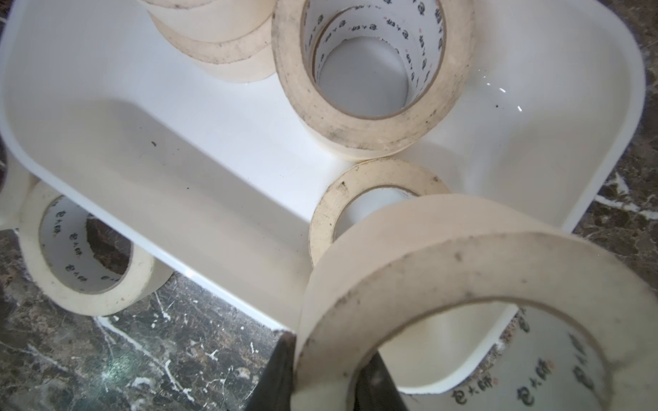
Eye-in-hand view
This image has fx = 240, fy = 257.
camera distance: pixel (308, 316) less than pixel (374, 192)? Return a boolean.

true

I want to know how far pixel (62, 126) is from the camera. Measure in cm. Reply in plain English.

17.3 centimetres or so.

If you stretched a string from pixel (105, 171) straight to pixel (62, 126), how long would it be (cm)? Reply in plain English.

Around 4.0 centimetres.

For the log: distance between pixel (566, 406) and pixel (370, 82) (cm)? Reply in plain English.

Around 20.7 centimetres, point to point.

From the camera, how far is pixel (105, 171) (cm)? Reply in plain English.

That's 18.0 centimetres.

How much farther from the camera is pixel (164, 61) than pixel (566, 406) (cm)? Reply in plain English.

Roughly 12.8 centimetres farther from the camera.

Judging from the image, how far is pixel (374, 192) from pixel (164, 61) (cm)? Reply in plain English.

Straight line: 21.5 centimetres.

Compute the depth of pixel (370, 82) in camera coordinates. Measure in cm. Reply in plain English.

Its depth is about 20.5 centimetres.

